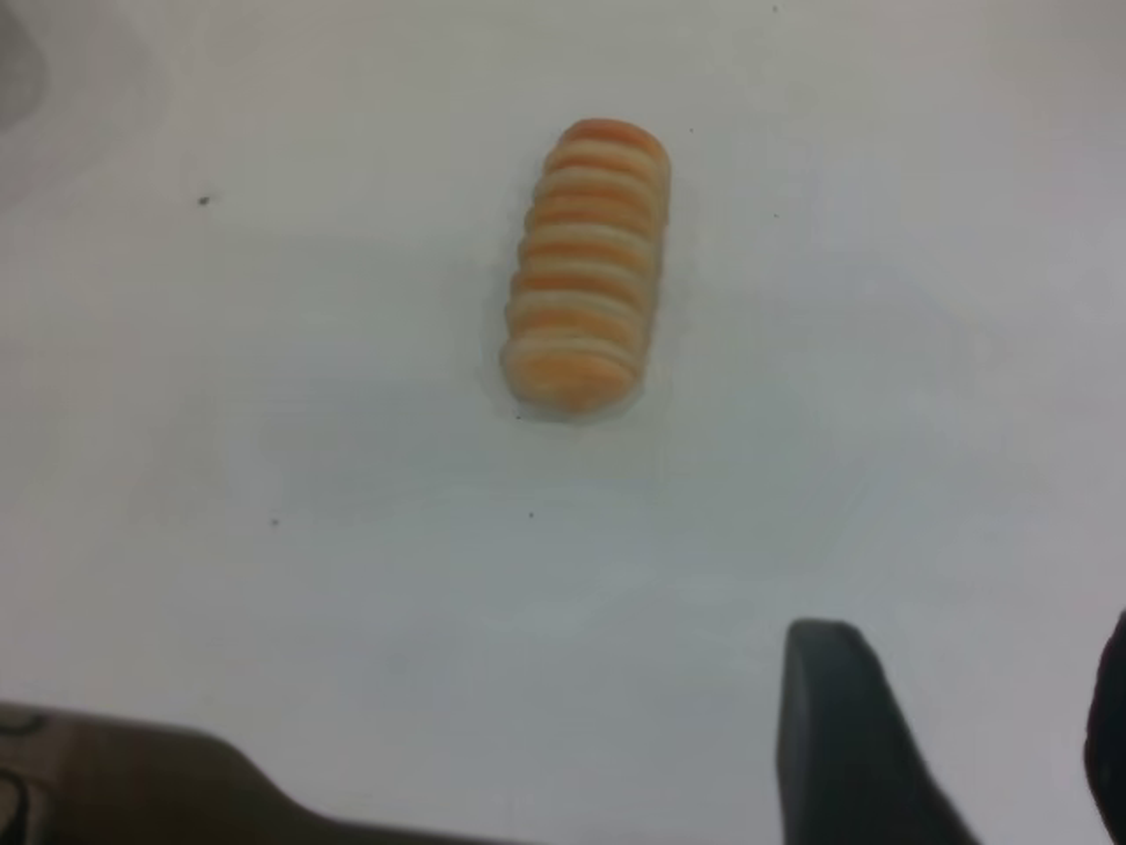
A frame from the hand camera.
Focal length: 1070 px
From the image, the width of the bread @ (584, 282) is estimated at 2.4 inches.
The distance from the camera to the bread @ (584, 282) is 17.4 inches.
